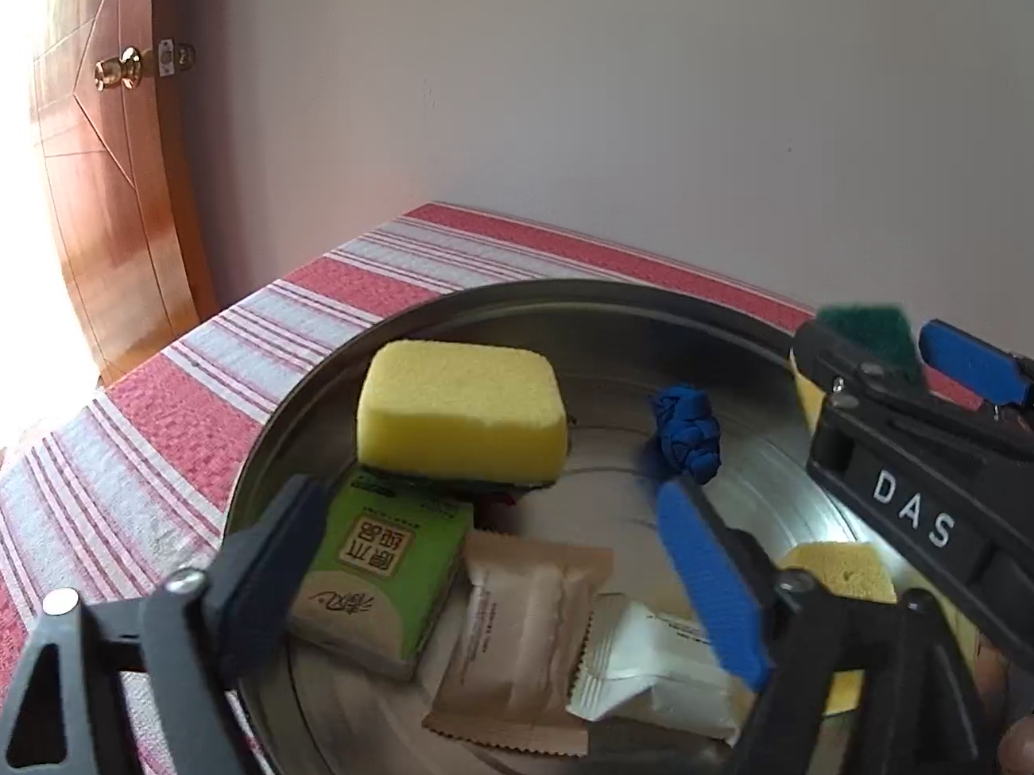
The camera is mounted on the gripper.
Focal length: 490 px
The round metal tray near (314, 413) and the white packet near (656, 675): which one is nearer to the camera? the white packet
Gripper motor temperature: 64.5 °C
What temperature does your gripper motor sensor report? 64.5 °C
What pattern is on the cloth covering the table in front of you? Red and white stripes
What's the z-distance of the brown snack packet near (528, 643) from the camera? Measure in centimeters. around 12.6 cm
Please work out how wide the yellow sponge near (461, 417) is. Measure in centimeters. around 6.6 cm
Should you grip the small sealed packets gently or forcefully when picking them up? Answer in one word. Gently
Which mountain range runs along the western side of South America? The Andes run along the western side of South America.
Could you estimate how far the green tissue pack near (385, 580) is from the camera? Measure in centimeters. around 13.6 cm
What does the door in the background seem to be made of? Wood
